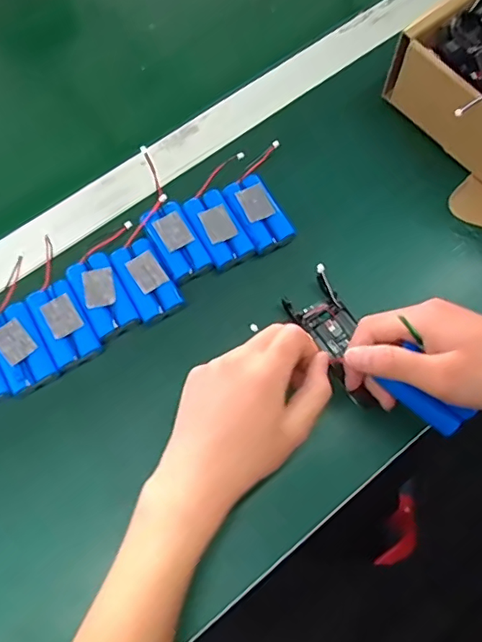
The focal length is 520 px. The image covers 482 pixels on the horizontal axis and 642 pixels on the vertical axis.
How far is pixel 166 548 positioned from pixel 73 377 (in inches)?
6.28

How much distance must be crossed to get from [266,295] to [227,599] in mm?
241

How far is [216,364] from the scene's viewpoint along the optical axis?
1.113 ft

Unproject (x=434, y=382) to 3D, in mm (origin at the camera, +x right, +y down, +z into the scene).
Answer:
(121, 39, 327)

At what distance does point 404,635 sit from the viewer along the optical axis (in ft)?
1.49

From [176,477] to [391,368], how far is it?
0.500 feet

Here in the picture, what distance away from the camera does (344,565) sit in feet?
1.65

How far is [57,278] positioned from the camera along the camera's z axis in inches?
16.48

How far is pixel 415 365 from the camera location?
331 mm

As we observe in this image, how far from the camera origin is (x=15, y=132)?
5.205 ft

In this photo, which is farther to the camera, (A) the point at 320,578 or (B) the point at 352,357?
(A) the point at 320,578

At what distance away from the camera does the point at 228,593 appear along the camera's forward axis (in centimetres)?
38.2

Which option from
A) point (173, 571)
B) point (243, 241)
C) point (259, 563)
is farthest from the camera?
point (243, 241)

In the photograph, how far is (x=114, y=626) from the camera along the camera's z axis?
11.69 inches

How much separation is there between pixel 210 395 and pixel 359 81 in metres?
0.34

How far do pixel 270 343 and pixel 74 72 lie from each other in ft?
4.54

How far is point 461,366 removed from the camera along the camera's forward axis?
317 mm

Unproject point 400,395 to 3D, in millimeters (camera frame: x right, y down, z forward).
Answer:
(108, 51, 357)

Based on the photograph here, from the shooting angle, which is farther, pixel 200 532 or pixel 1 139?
pixel 1 139

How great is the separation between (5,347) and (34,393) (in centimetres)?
4.1

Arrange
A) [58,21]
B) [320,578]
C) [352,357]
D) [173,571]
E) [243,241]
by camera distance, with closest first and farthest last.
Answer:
[173,571] → [352,357] → [243,241] → [320,578] → [58,21]

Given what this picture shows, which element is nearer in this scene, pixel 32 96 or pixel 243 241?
pixel 243 241

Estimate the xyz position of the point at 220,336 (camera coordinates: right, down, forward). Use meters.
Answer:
(-0.017, 0.014, 0.450)
